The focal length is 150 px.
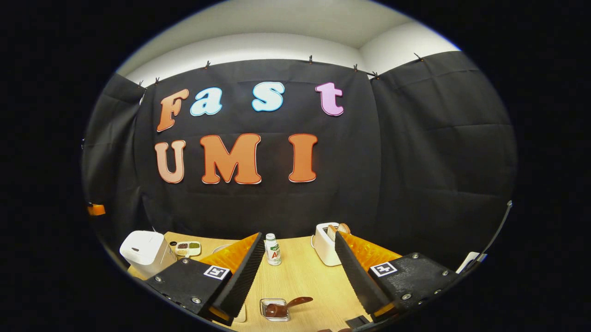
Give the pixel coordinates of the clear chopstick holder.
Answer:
(284, 318)

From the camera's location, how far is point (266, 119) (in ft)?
2.548

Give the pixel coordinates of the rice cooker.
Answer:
(145, 251)

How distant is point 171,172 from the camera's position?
2.321ft

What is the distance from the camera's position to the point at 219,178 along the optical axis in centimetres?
76.2

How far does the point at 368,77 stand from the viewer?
919 mm

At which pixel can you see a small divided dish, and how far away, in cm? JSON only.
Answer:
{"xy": [188, 249], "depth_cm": 50.8}

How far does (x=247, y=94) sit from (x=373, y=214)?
1.254 meters

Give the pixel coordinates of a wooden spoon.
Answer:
(295, 302)

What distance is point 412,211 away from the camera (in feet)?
2.022

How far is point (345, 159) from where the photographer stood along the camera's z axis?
0.883 metres

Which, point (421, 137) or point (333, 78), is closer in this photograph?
point (421, 137)

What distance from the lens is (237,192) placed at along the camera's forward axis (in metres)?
0.787

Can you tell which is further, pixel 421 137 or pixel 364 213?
pixel 364 213

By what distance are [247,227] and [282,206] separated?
0.276 meters

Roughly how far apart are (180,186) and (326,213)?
97.5 centimetres

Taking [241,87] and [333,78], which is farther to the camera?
[333,78]

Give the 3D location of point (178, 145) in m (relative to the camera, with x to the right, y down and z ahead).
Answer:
(-0.748, -0.168, 0.693)

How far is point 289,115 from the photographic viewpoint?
2.620 feet

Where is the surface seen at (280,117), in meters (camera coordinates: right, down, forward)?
(-0.095, -0.330, 0.789)

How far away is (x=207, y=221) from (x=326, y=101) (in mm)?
1172
